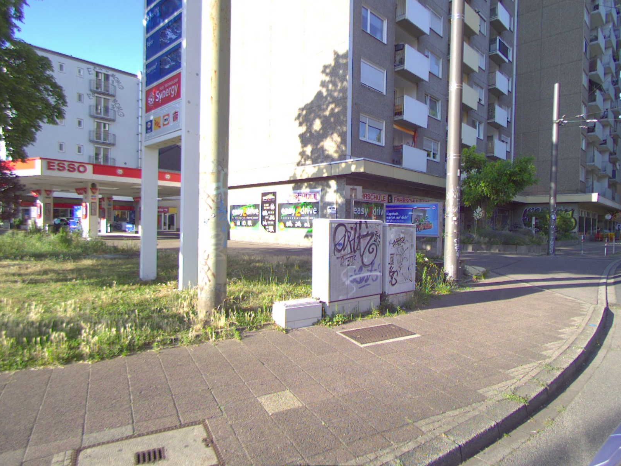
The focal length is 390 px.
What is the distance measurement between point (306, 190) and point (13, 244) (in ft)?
42.2

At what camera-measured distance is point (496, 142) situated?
31.3 meters

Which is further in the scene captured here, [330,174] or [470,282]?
[330,174]

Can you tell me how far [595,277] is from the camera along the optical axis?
11316mm

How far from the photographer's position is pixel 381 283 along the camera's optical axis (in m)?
6.02

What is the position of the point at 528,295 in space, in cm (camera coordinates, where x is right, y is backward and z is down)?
(438, -757, 121)

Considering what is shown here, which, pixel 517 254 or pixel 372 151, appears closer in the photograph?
pixel 517 254

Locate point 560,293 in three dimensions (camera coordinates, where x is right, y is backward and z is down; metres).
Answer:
(5.42, -8.13, 1.27)

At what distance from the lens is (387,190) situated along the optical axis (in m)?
21.5

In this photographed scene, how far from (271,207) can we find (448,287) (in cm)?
1664

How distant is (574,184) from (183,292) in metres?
37.0

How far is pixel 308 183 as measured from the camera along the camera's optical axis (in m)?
21.1

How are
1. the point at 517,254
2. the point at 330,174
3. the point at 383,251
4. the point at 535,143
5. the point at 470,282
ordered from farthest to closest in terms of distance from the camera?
the point at 535,143 → the point at 330,174 → the point at 517,254 → the point at 470,282 → the point at 383,251

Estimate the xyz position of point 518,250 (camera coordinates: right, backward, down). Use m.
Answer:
(9.92, -17.96, 0.81)

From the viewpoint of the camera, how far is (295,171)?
2120cm

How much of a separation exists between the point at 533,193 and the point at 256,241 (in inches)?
1049

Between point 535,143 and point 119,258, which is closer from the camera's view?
point 119,258

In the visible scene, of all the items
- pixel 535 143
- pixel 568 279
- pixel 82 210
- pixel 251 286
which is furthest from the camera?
pixel 535 143

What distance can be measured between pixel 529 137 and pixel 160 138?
37.4 m

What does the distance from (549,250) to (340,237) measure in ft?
62.3

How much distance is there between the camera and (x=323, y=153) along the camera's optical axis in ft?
66.3

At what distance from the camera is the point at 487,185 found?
67.5 ft

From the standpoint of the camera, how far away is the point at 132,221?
33.8 metres
